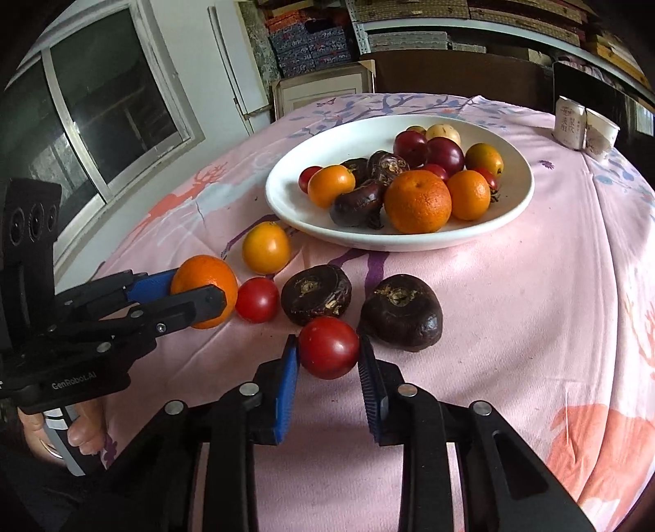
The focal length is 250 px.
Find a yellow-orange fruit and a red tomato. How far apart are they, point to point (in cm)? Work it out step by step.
Yellow-orange fruit: at (265, 248), depth ≈ 17.2 cm
Red tomato: at (328, 347), depth ≈ 10.5 cm
Difference in the image plane ≈ 6.7 cm
Depth difference = 17.2 − 10.5 = 6.7 cm
Straight-line distance = √(difference in the image plane² + depth difference²) = √(6.7² + 6.7²) = 9.5 cm
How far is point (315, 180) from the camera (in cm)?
19.6
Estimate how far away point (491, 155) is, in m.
0.169
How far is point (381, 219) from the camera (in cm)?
18.8
